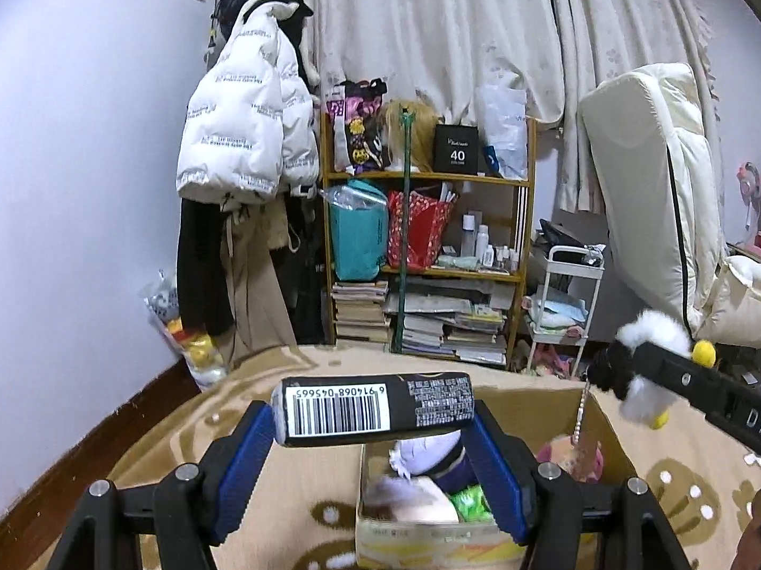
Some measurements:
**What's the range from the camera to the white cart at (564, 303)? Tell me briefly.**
The white cart at (564, 303) sits about 38.2 inches away.

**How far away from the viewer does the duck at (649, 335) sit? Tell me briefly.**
Close to 4.9 inches.

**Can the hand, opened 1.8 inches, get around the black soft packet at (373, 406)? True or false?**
True.

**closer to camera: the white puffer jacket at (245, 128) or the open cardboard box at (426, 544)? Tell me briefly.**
I'd say the open cardboard box.

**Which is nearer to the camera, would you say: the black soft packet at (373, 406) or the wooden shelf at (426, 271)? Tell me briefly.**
The black soft packet.

